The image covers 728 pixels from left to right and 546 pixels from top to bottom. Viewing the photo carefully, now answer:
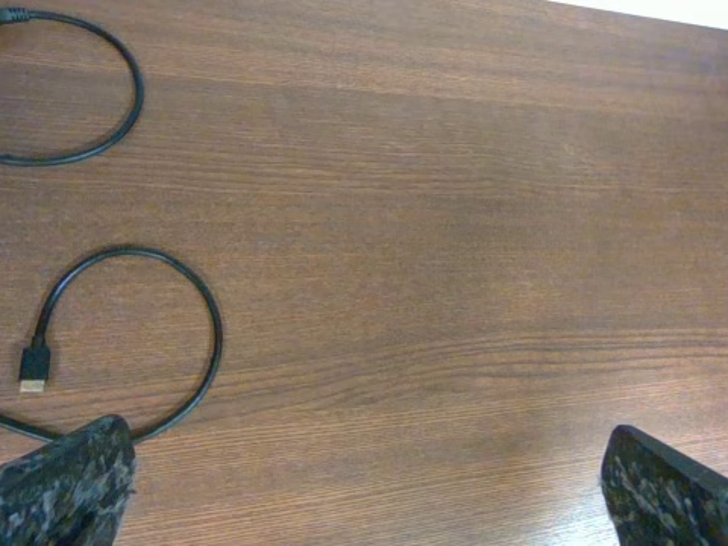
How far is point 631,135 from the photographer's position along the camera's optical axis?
0.53 meters

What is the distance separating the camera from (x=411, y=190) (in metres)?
0.43

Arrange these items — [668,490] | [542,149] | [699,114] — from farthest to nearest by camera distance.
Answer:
[699,114] > [542,149] > [668,490]

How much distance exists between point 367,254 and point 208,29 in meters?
0.24

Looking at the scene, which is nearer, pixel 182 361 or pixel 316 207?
pixel 182 361

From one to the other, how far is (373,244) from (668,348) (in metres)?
0.30

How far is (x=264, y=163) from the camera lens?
1.324ft

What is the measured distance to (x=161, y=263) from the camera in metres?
0.36

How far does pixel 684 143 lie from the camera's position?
0.55 metres

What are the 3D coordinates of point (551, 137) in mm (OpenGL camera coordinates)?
(191, 138, -495)

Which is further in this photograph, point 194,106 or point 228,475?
point 194,106

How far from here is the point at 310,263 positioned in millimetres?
387

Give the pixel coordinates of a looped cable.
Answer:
(216, 328)

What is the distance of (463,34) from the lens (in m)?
0.51

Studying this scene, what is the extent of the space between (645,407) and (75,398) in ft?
1.47

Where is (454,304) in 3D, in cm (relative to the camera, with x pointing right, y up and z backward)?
(7.5, -2.6, -40.9)

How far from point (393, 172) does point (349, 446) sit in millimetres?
231

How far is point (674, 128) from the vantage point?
1.804 ft
